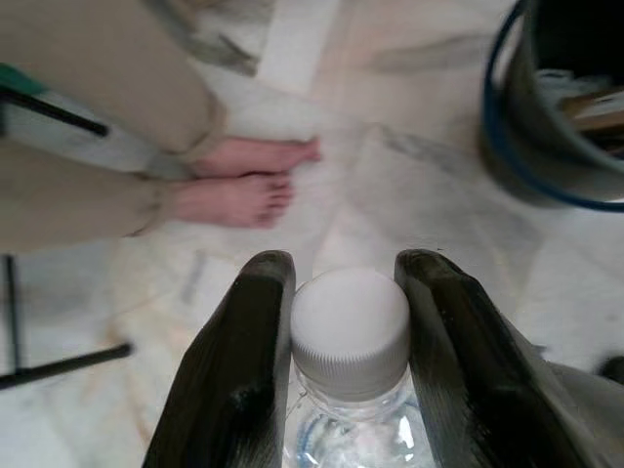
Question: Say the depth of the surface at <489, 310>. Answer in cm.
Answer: ~6.8 centimetres

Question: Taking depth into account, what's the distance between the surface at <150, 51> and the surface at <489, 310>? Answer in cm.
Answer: ~42.1 centimetres

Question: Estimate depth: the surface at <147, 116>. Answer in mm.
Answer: ~448 millimetres

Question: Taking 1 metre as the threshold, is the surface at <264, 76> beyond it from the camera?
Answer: no

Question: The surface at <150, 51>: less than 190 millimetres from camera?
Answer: no

